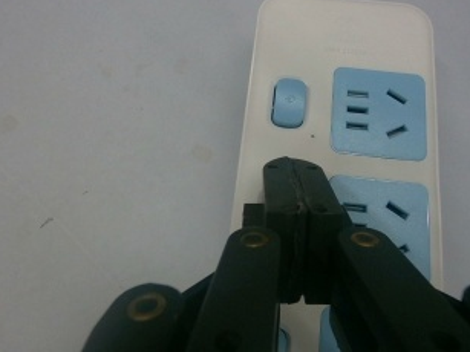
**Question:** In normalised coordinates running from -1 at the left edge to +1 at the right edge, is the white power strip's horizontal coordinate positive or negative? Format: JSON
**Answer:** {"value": "positive"}

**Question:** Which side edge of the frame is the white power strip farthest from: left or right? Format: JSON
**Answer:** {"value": "left"}

